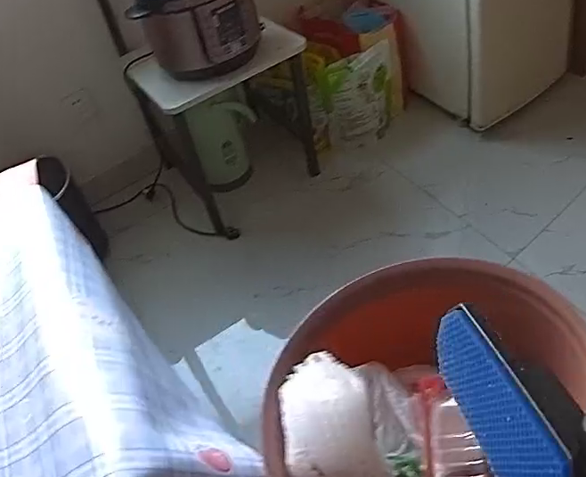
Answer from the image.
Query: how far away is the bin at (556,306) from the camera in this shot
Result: 0.4 meters
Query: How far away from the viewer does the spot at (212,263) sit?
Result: 1.4 meters
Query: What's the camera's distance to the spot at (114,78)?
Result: 1.5 meters
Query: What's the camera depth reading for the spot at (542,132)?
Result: 1.5 meters
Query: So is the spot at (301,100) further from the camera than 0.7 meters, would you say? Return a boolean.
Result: true
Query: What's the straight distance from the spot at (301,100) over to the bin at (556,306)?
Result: 1.1 meters
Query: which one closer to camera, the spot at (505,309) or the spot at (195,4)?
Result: the spot at (505,309)
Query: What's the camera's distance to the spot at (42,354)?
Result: 0.4 meters
